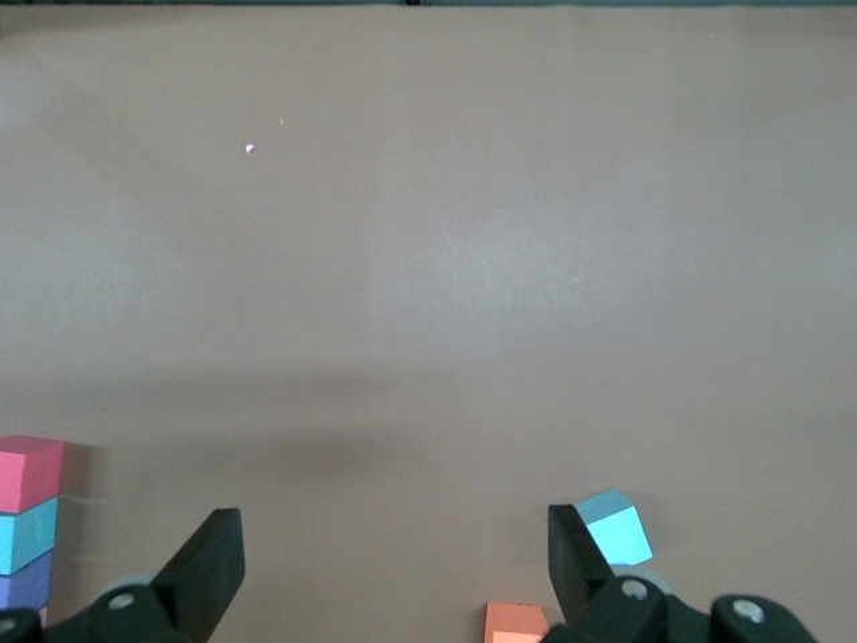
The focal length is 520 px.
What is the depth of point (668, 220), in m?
0.59
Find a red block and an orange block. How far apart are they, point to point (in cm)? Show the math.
Red block: at (31, 461), depth: about 53.2 cm
Orange block: at (510, 622), depth: about 56.4 cm
Difference across the image: about 53.5 cm
Depth difference = 56.4 - 53.2 = 3.2 cm
Total distance = sqrt(difference across the image^2 + depth difference^2) = sqrt(53.5^2 + 3.2^2) = 53.6 cm
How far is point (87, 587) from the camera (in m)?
0.58
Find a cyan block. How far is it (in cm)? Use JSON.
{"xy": [611, 519], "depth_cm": 53.9}
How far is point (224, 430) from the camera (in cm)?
58.5
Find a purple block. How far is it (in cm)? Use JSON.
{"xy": [24, 588], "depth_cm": 54.6}
